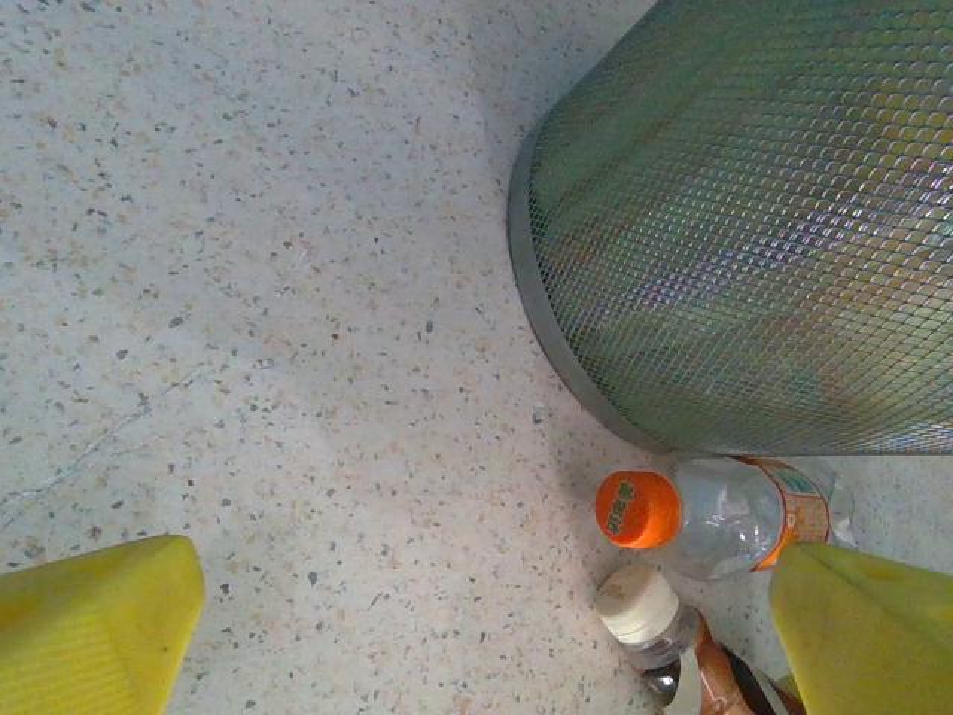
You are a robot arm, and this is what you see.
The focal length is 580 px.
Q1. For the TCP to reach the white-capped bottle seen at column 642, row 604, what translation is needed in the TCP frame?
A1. 0.069 metres to the right, 0.136 metres down, 0.108 metres forward

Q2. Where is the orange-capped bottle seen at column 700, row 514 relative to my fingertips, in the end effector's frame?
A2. 0.091 metres to the right, 0.097 metres down, 0.121 metres forward

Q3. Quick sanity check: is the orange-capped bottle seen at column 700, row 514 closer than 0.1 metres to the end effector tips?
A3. no

